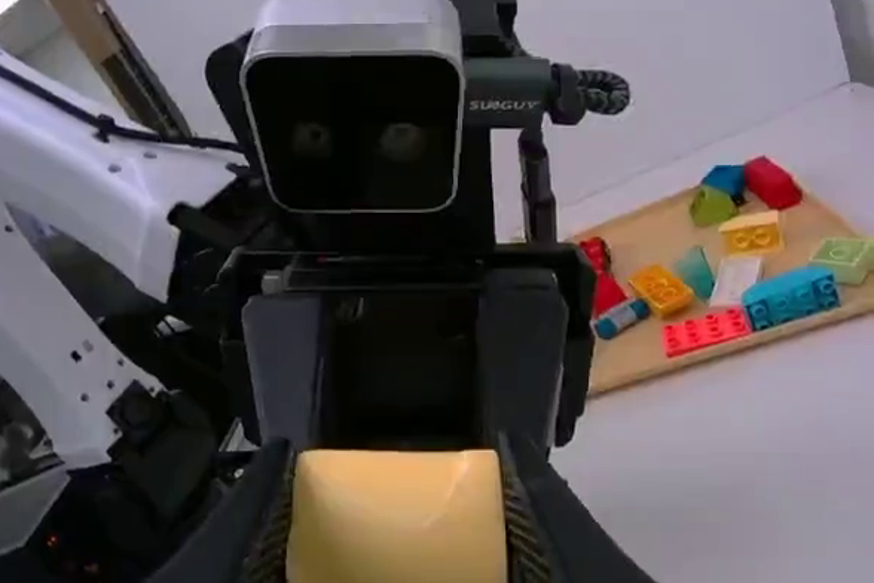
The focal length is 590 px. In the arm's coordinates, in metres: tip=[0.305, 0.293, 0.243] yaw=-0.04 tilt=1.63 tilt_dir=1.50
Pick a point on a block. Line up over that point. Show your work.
Block: at (399, 533)
Where the gripper would land: (404, 469)
Gap right in the picture ≈ -0.002 m
Gap up in the picture ≈ -0.012 m
Picture right, in the arm's axes = (cos(yaw), sin(yaw)) = (cos(-0.04), sin(-0.04)) = (0.999, -0.040)
Picture up, in the arm's axes = (-sin(yaw), cos(yaw)) = (0.040, 0.999)
Move = gap right × picture right + gap up × picture up = -0.002 × (0.999, -0.040) + (-0.012) × (0.040, 0.999) = (-0.002, -0.012) m
Target = tip + move = (0.305, 0.293) + (-0.002, -0.012) = (0.303, 0.281) m
Distance to move = √((-0.002)² + (-0.012)²) = 0.012 m
Already lined up (within 0.02 m)? 0.012 < 0.02, so yes
